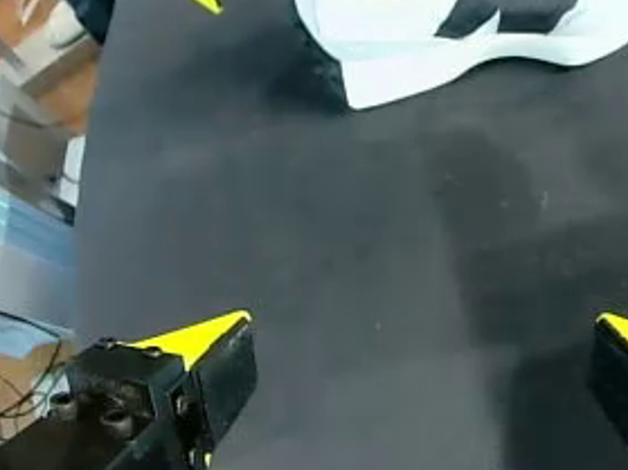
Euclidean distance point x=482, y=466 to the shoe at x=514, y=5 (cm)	27.2
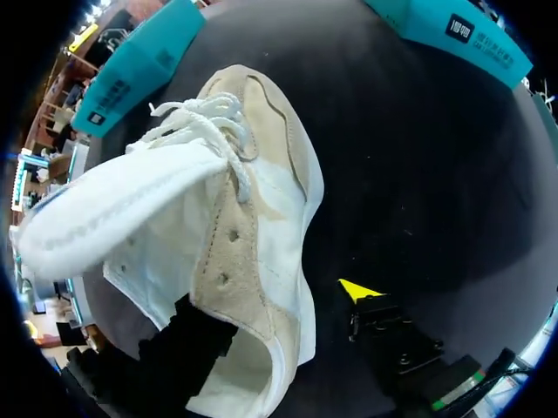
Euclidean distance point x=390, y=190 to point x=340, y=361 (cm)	17.5
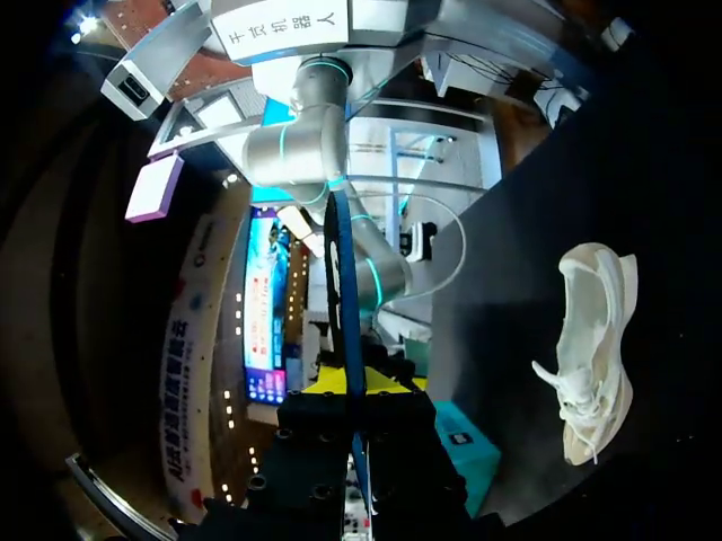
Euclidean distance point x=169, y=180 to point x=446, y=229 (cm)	231.0
